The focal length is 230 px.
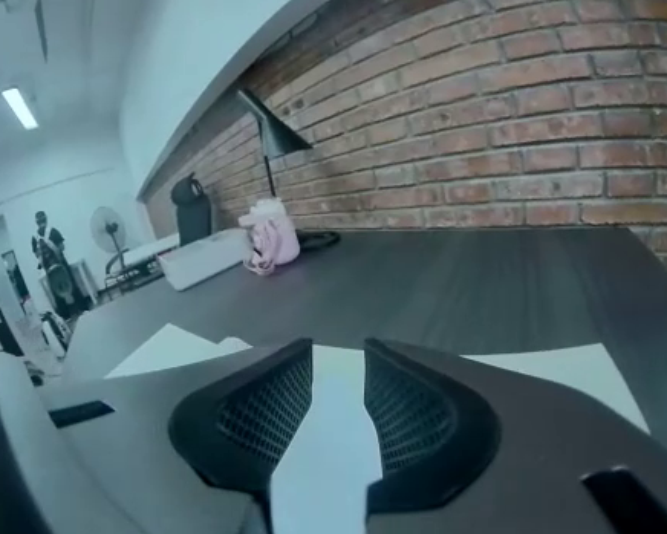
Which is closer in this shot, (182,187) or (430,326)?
(430,326)

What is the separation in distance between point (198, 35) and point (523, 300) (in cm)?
133.2

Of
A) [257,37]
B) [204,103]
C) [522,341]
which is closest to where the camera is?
[522,341]

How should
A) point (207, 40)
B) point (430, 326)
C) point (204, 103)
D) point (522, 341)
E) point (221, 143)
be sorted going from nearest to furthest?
point (522, 341) → point (430, 326) → point (207, 40) → point (204, 103) → point (221, 143)

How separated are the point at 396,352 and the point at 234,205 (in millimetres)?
1266

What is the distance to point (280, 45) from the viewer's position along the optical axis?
54.8cm

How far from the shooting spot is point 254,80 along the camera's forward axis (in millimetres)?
693

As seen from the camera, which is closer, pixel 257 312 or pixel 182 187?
pixel 257 312

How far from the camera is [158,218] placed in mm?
2822

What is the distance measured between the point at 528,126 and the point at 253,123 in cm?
93.4

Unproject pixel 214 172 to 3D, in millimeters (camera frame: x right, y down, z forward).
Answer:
(-696, -529, 1183)

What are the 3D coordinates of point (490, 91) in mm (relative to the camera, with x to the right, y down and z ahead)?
(323, -345, 327)

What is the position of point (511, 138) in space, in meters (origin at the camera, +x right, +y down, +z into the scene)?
(0.366, -0.248, 0.350)

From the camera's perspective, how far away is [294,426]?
0.10 metres

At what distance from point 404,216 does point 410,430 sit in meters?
0.57

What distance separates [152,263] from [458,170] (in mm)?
1834

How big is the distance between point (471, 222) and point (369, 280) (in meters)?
0.30

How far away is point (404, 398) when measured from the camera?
85mm

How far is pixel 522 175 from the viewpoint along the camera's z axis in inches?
14.58

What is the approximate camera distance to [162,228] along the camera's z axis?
2874 mm

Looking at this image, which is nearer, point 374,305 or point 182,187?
point 374,305

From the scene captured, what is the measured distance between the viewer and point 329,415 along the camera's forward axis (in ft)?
0.64

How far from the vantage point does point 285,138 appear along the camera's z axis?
543 mm
